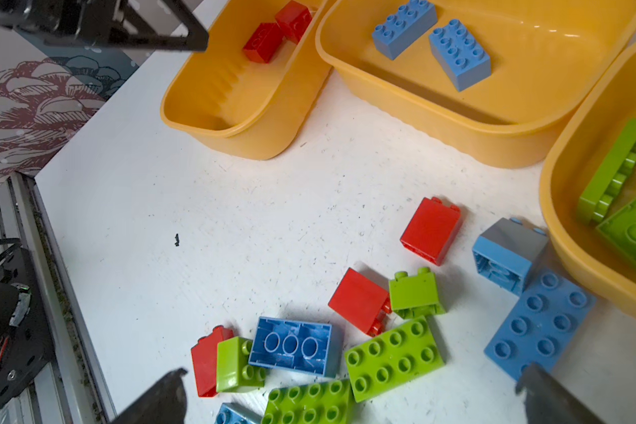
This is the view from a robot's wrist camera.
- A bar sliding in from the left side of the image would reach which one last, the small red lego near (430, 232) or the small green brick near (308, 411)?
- The small red lego
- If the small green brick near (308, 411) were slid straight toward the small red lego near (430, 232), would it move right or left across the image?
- Right
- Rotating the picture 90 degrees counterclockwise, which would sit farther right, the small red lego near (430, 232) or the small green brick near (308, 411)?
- The small green brick
